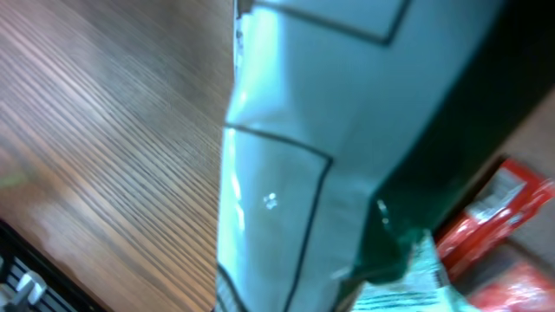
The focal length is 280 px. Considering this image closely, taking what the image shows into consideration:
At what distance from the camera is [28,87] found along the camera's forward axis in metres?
0.263

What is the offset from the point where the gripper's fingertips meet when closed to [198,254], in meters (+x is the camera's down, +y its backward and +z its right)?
(0.056, -0.164, -0.070)

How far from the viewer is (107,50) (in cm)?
22.9

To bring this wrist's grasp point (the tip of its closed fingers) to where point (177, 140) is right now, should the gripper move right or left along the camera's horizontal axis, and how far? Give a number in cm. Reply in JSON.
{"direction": "left", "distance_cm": 8.0}

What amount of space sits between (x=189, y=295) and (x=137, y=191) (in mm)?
116

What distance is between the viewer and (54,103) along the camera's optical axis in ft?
0.851

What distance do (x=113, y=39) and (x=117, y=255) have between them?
0.211 m

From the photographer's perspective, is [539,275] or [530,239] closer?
[539,275]

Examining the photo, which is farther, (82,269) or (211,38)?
(82,269)

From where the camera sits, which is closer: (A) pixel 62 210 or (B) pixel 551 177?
(B) pixel 551 177

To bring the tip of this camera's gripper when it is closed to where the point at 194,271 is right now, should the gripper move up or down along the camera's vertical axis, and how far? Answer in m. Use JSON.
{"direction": "down", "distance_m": 0.076}

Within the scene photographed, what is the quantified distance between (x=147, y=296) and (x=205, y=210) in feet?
0.447

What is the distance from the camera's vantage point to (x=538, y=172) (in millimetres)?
168

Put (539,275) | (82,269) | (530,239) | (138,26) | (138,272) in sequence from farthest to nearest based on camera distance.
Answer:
(82,269) → (138,272) → (138,26) → (530,239) → (539,275)

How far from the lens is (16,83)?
10.48 inches

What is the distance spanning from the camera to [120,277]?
0.978 feet

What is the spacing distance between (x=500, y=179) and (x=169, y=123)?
23.5cm

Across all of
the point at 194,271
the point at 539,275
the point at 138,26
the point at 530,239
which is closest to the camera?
the point at 539,275

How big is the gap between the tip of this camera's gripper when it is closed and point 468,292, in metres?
0.154

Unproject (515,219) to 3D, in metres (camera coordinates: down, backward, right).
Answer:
(0.039, -0.167, 0.145)

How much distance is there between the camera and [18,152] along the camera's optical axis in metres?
0.291

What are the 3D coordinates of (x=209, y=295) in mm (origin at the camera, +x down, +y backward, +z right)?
(134, -268, -63)

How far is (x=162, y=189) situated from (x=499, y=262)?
25.2 cm

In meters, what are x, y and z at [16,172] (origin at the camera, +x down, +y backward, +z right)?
(0.018, -0.300, -0.279)

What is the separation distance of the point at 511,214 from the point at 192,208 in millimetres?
229

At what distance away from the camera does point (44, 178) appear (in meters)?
0.291

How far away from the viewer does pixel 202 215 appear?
245 millimetres
